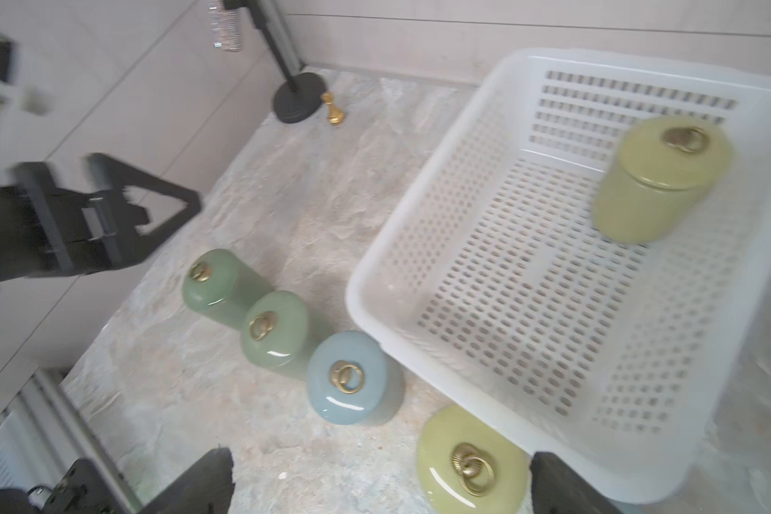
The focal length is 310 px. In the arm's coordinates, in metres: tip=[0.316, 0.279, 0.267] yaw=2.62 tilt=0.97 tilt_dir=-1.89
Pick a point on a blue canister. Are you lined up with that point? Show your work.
Blue canister: at (354, 378)
Spot straight below the gripper: (443, 459)
Offset right in the picture ~ -0.074 m
Offset up in the picture ~ 0.058 m
Picture right, in the arm's axes = (cos(yaw), sin(yaw)) = (cos(2.62), sin(2.62)) = (-0.867, 0.498)
Picture up, in the arm's axes = (-sin(yaw), cos(yaw)) = (-0.498, -0.867)
Move = offset right * picture right + offset up * picture up = -0.074 * (-0.867, 0.498) + 0.058 * (-0.498, -0.867) = (0.035, -0.087) m
Target = tip + move = (0.316, 0.279) + (0.035, -0.087) = (0.351, 0.192) m
Length of the move = sqrt(0.035**2 + (-0.087)**2) = 0.094 m
Lined up (within 0.02 m)? 0.094 >= 0.02, so no
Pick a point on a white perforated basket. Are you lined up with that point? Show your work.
White perforated basket: at (579, 336)
Spot straight below the gripper: (443, 459)
Offset right in the picture ~ 0.139 m
Offset up in the picture ~ 0.107 m
Picture right, in the arm's axes = (cos(yaw), sin(yaw)) = (cos(2.62), sin(2.62)) = (-0.867, 0.498)
Picture up, in the arm's axes = (-sin(yaw), cos(yaw)) = (-0.498, -0.867)
Move = offset right * picture right + offset up * picture up = 0.139 * (-0.867, 0.498) + 0.107 * (-0.498, -0.867) = (-0.174, -0.024) m
Target = tip + move = (0.316, 0.279) + (-0.174, -0.024) = (0.142, 0.255) m
Length of the move = sqrt((-0.174)**2 + (-0.024)**2) = 0.176 m
Lined up (within 0.02 m)? 0.176 >= 0.02, so no
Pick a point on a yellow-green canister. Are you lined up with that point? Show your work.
Yellow-green canister: at (675, 151)
Spot straight below the gripper: (443, 459)
Offset right in the picture ~ 0.216 m
Offset up in the picture ~ 0.220 m
Picture right, in the arm's axes = (cos(yaw), sin(yaw)) = (cos(2.62), sin(2.62)) = (-0.867, 0.498)
Picture up, in the arm's axes = (-sin(yaw), cos(yaw)) = (-0.498, -0.867)
Move = offset right * picture right + offset up * picture up = 0.216 * (-0.867, 0.498) + 0.220 * (-0.498, -0.867) = (-0.297, -0.083) m
Target = tip + move = (0.316, 0.279) + (-0.297, -0.083) = (0.019, 0.196) m
Length of the move = sqrt((-0.297)**2 + (-0.083)**2) = 0.308 m
Lined up (within 0.02 m)? 0.308 >= 0.02, so no
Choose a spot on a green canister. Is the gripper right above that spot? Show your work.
Green canister: at (222, 286)
Spot straight below the gripper: (443, 459)
Offset right in the picture ~ -0.248 m
Offset up in the picture ~ 0.169 m
Picture right, in the arm's axes = (cos(yaw), sin(yaw)) = (cos(2.62), sin(2.62)) = (-0.867, 0.498)
Picture up, in the arm's axes = (-sin(yaw), cos(yaw)) = (-0.498, -0.867)
Move = offset right * picture right + offset up * picture up = -0.248 * (-0.867, 0.498) + 0.169 * (-0.498, -0.867) = (0.131, -0.270) m
Target = tip + move = (0.316, 0.279) + (0.131, -0.270) = (0.447, 0.009) m
Length of the move = sqrt(0.131**2 + (-0.270)**2) = 0.300 m
Lined up (within 0.02 m)? 0.300 >= 0.02, so no
